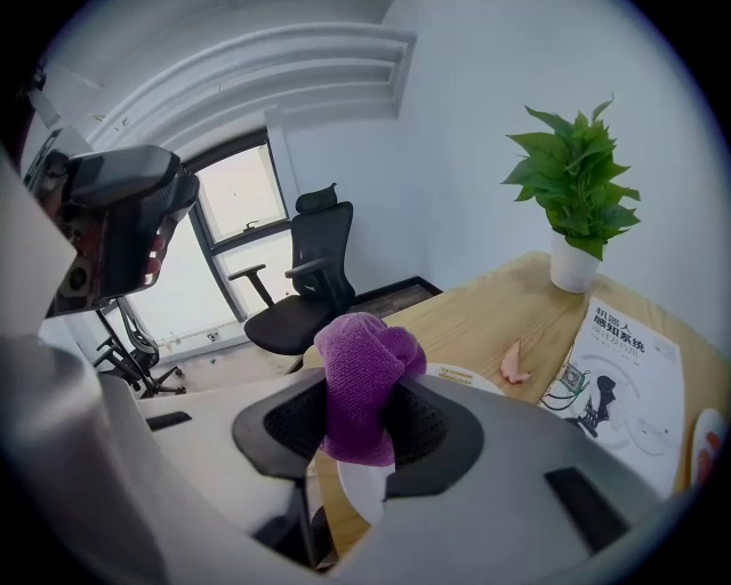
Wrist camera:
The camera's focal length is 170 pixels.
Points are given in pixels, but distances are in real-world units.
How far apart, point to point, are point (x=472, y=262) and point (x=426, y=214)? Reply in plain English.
Just about 57.6cm.
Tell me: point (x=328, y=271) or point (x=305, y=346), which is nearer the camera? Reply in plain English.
Point (x=305, y=346), I think.
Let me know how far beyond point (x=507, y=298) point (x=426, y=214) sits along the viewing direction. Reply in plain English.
110.3cm more distance.
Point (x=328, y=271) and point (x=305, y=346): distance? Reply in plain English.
About 49.3cm, straight-line.
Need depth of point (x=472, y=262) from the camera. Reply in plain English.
It's 103.9cm away.
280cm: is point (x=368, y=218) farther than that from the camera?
No
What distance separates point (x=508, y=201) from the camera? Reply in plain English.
It's 63.1cm away.
